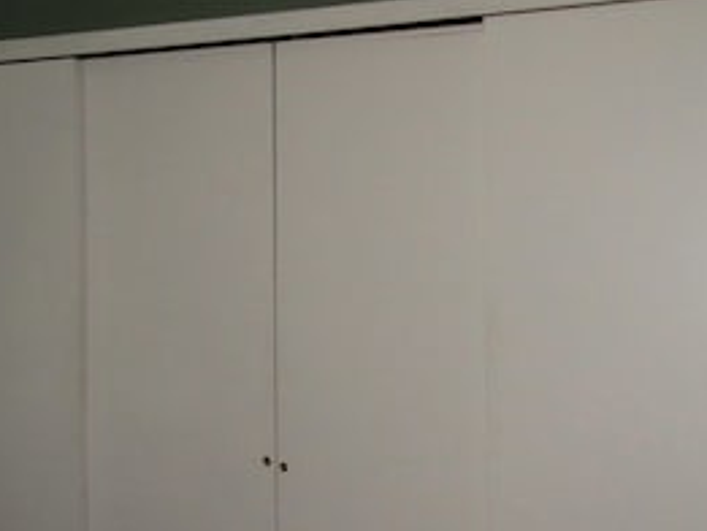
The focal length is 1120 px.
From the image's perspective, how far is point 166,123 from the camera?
3.26 metres

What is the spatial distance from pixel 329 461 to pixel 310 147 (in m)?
0.87

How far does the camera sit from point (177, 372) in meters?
3.22

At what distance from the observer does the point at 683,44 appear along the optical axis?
2.73m

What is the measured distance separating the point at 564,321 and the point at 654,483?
0.45 metres

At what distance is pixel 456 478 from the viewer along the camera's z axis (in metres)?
2.91

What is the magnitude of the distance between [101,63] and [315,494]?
1428 mm

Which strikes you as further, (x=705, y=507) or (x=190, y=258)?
(x=190, y=258)

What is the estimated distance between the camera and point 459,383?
292cm

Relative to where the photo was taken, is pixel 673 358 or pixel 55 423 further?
pixel 55 423

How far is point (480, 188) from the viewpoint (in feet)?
9.54

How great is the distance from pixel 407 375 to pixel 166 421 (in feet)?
2.47

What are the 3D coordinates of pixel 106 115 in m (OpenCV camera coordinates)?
(-0.74, -0.45, 3.34)

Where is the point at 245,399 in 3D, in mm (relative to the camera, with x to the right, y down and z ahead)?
(-307, 381, 3135)

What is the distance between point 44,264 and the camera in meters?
3.36

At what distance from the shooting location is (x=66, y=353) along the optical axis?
3.32 meters

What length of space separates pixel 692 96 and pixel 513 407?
2.87ft

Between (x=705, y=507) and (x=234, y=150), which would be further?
(x=234, y=150)

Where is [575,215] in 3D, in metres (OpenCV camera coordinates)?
(0.55, -0.12, 2.79)

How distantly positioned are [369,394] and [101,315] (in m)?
0.88

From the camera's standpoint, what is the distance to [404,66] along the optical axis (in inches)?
118
